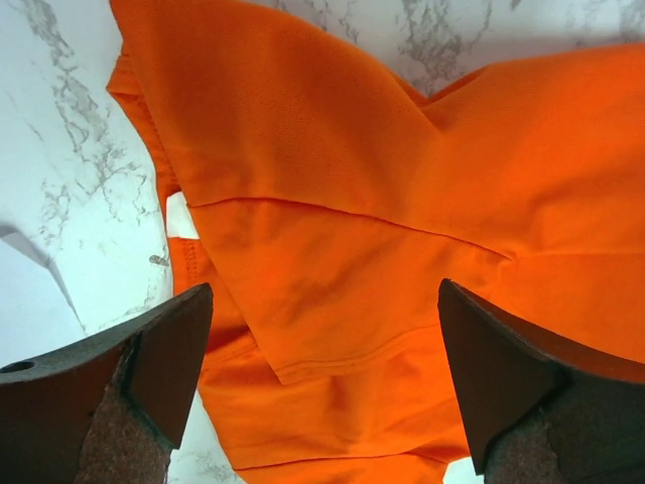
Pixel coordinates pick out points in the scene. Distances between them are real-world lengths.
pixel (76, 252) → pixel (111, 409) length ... 15.8 cm
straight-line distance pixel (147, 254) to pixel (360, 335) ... 13.0 cm
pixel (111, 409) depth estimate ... 8.0 cm
